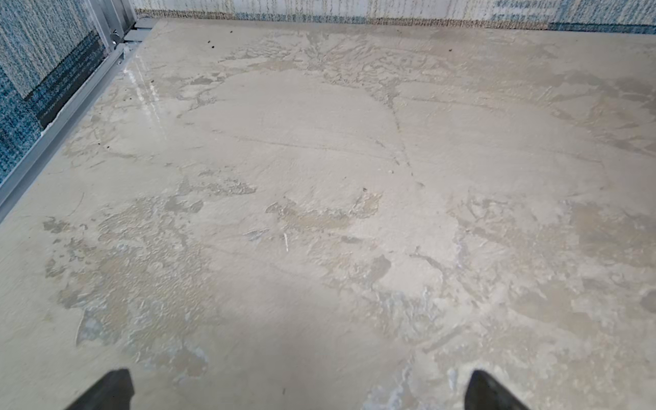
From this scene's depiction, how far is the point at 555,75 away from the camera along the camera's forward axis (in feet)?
1.060

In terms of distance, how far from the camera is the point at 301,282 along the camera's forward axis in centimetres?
19.1

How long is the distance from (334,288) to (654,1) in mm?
458

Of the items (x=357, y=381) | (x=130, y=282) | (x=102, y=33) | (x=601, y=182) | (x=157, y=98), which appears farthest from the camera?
(x=102, y=33)

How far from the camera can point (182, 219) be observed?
211mm

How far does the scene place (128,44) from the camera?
0.367 metres

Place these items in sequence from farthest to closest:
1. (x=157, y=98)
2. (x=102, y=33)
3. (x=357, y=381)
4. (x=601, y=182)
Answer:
1. (x=102, y=33)
2. (x=157, y=98)
3. (x=601, y=182)
4. (x=357, y=381)

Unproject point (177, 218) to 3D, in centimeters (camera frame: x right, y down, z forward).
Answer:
(-9.8, 0.8, 21.1)

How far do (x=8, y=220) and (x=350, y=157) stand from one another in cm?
23.0

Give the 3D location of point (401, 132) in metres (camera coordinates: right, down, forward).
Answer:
(0.054, -0.052, 0.269)

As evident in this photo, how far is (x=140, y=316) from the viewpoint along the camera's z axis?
6.84 inches

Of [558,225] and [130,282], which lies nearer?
[130,282]

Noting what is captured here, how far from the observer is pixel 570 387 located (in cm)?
16.9

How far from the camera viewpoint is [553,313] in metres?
0.190

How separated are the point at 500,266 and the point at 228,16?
1.183 ft

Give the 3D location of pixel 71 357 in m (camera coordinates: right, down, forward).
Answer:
(-0.127, 0.071, 0.159)

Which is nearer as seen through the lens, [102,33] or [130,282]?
[130,282]

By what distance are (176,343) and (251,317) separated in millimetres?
38

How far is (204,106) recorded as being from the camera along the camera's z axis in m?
0.279

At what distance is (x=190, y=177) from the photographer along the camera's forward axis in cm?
23.2

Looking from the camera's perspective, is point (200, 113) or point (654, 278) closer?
point (654, 278)

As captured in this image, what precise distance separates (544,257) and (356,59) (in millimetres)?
220

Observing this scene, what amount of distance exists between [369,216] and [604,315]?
12.6cm
